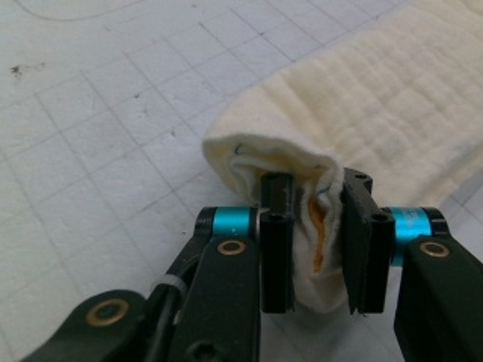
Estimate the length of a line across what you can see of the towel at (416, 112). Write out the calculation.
True size ≈ 6.3 cm
Opposite edges: (350, 39), (471, 174)
Size in pixels = √((471 - 350)² + (174 - 39)²) = 181 px
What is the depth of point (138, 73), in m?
0.14
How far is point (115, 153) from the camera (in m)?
0.12
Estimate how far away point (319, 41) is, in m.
0.16
